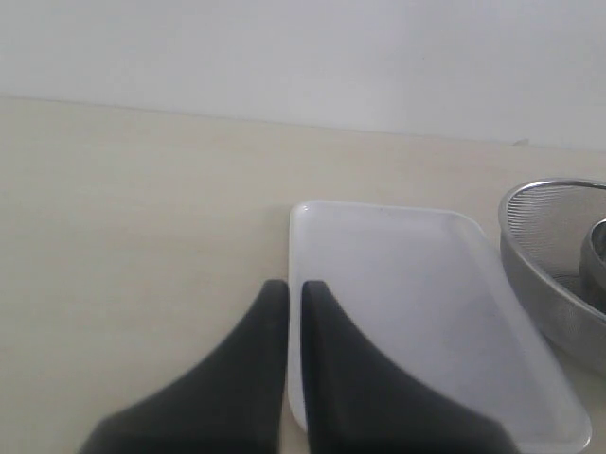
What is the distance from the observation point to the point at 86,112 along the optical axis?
603 millimetres

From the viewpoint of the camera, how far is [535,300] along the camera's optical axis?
331mm

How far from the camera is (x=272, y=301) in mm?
100

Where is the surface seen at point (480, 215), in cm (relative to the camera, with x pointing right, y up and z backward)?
(19.4, -1.0, -50.7)

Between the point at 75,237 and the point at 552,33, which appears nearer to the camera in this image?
the point at 75,237

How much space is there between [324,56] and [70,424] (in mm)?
477

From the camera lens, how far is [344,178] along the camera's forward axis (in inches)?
21.26

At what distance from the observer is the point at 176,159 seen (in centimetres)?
53.2

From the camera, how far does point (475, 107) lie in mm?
638

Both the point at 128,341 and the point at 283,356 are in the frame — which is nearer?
the point at 283,356

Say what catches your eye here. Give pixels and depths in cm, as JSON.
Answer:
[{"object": "white tray", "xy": [407, 303], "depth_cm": 38.2}]

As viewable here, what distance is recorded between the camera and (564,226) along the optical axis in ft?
1.395

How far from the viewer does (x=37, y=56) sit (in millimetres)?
580

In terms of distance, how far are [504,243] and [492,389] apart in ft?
0.345

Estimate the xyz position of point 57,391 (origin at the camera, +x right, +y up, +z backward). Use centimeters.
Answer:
(-14.7, -11.2, -28.4)

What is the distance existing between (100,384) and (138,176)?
251 mm

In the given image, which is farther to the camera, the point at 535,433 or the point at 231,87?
the point at 231,87

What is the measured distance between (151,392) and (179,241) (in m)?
0.149
